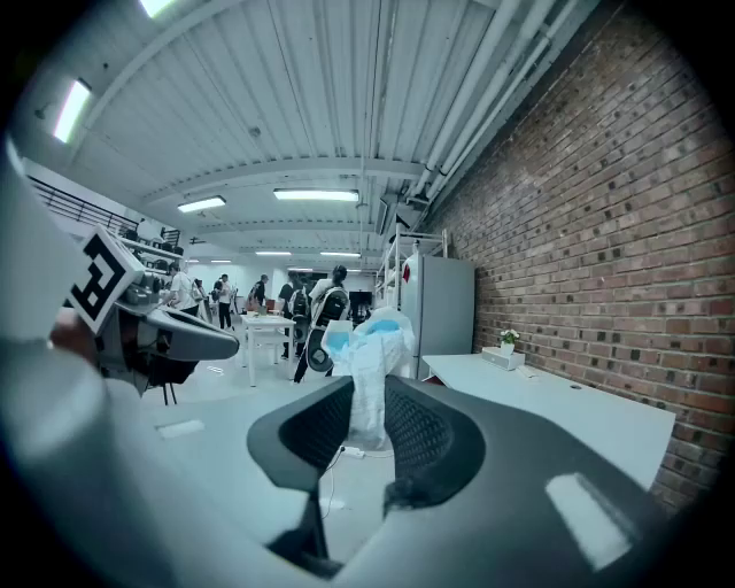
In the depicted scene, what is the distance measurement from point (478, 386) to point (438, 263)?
956 millimetres

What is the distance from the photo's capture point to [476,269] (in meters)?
1.430

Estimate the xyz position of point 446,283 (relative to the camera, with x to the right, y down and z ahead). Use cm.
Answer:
(60.2, -6.1, 133.4)

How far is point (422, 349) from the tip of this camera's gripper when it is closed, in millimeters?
1312

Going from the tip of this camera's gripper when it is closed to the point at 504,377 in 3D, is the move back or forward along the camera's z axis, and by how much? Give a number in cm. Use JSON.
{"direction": "forward", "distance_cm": 57.1}

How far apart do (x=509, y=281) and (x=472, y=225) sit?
71.8cm

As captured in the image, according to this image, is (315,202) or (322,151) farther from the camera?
(315,202)

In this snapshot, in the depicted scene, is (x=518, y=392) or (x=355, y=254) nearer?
(x=518, y=392)

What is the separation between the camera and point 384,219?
296.8cm

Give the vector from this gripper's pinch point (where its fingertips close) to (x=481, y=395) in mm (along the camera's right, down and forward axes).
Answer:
(435, 355, 441)

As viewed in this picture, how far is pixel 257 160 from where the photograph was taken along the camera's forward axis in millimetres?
1781

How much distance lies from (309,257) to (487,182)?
12.794 feet

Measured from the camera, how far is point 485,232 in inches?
50.77

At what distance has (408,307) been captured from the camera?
4.963 feet

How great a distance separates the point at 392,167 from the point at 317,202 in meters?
1.676

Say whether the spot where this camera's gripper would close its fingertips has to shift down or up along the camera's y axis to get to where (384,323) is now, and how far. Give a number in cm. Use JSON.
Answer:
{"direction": "up", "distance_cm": 3.0}

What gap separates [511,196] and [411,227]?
6.866 ft

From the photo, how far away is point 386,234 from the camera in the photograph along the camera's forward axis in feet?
12.365

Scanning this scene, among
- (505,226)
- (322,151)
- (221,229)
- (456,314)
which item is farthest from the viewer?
(221,229)

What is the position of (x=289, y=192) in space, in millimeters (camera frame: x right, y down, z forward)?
(-1091, -1319, 2024)

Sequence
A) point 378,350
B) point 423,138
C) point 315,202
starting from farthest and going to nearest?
point 315,202
point 423,138
point 378,350

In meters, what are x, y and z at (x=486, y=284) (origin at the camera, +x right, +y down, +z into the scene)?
(0.948, -0.053, 1.281)

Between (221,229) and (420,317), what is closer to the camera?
(420,317)

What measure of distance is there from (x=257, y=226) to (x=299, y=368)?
12.046 feet

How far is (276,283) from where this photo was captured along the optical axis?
4012 mm

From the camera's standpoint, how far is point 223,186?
6.965 feet

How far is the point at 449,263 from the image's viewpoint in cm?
134.7
